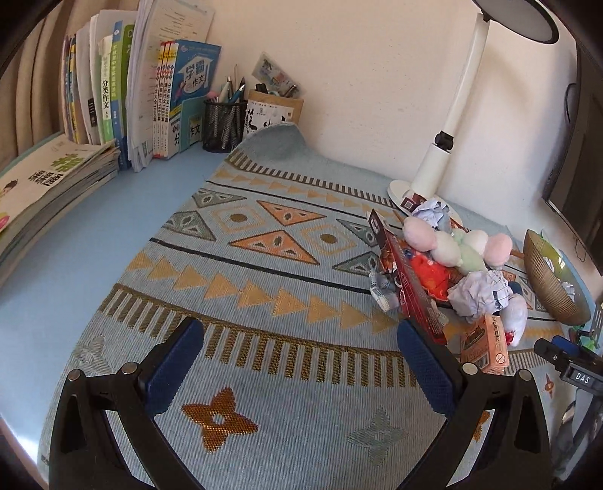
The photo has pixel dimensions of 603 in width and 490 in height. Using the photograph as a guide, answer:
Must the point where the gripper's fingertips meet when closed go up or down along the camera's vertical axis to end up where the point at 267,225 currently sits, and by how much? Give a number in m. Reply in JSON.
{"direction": "up", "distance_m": 0.062}

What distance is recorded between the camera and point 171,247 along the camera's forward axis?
192mm

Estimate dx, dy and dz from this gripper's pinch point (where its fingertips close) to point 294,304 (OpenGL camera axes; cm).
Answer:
(-0.3, -0.7, -4.8)

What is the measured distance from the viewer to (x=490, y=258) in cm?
20.8

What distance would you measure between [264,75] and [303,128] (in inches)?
5.30

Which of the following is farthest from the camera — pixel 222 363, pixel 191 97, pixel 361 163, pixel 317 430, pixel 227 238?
pixel 361 163

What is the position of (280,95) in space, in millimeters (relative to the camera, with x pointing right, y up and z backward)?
(-32, 271, -335)

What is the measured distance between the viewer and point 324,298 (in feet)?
0.620

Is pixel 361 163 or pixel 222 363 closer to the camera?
pixel 222 363

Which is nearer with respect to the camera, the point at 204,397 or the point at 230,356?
the point at 204,397

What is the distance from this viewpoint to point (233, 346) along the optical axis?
141 millimetres

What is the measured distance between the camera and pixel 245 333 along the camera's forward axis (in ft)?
0.497

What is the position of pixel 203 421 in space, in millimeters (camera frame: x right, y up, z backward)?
(-55, -98, -99)

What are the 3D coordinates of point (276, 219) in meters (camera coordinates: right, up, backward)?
(-0.025, 0.036, -0.257)

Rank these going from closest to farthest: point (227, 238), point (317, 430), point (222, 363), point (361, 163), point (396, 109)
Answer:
point (317, 430)
point (222, 363)
point (227, 238)
point (396, 109)
point (361, 163)

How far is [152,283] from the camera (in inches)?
6.28

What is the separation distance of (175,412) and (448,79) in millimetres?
597

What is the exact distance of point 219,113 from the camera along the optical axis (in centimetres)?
33.8

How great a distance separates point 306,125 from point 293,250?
30.8cm

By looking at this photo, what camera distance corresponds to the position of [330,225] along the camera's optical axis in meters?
0.271

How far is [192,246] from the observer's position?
0.200 meters

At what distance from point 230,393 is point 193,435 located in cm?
3.8

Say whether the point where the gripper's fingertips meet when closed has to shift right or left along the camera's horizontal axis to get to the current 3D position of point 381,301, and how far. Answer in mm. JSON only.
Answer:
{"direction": "right", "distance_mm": 64}

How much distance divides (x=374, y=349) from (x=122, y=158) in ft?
1.354

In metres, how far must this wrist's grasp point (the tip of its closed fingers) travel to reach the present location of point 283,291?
0.057

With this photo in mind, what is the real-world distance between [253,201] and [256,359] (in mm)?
192

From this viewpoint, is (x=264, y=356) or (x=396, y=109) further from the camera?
(x=396, y=109)
